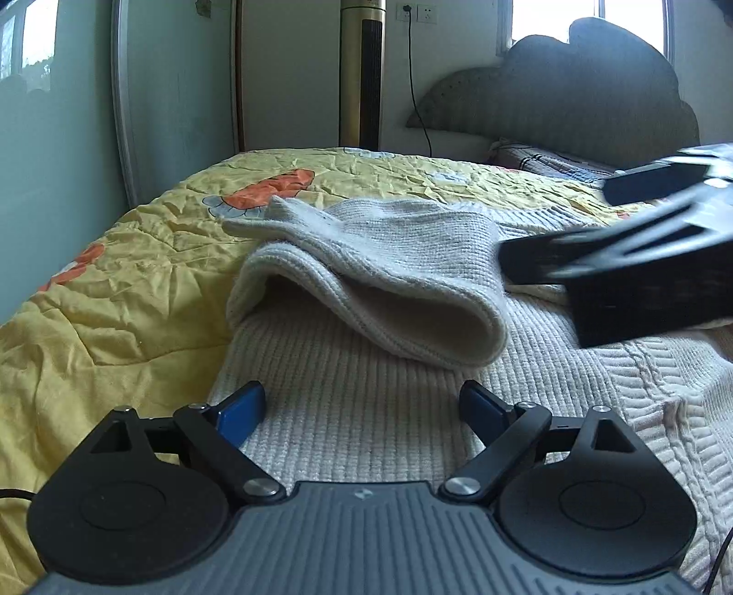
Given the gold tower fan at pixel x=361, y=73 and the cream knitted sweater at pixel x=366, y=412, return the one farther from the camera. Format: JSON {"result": "gold tower fan"}
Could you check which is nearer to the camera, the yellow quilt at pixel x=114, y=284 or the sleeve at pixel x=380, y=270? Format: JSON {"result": "sleeve"}
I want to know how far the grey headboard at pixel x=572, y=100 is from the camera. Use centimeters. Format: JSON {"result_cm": 117.2}
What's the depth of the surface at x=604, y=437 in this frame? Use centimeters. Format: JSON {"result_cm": 7.5}
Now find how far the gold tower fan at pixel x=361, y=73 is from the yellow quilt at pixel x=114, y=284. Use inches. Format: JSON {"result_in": 36.1}
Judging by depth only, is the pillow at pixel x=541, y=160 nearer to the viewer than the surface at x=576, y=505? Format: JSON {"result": false}
